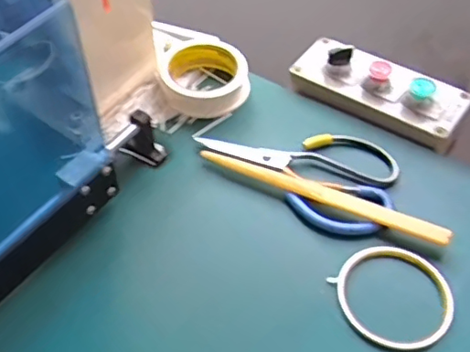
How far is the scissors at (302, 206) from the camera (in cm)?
55.1
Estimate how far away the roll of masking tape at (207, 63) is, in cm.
63.1
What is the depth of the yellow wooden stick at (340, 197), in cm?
51.9
